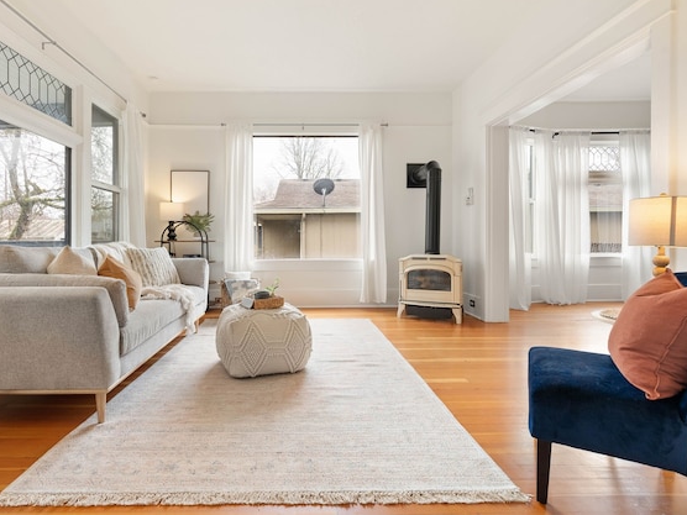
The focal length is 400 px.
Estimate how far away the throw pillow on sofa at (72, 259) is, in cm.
241.4
